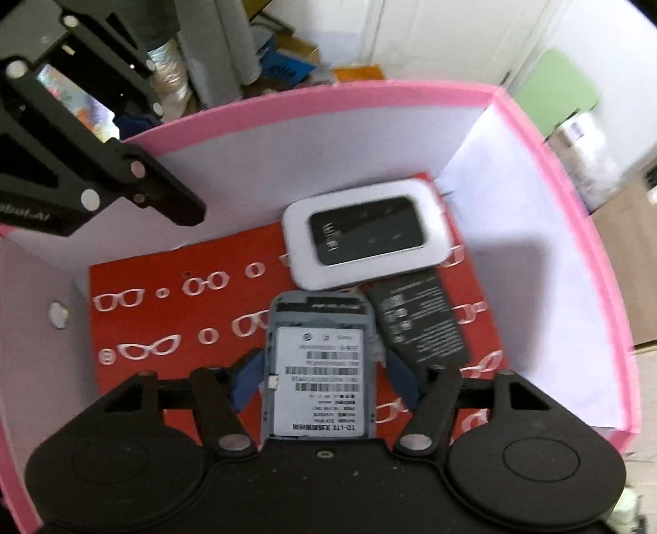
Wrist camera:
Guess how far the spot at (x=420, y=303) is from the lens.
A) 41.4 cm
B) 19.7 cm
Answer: B)
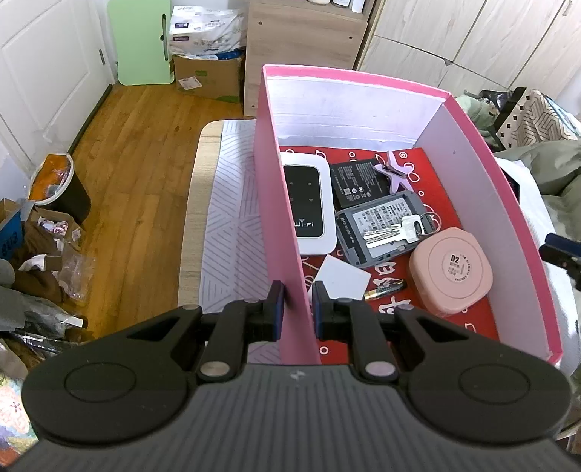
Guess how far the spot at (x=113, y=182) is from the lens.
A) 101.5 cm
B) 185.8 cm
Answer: A)
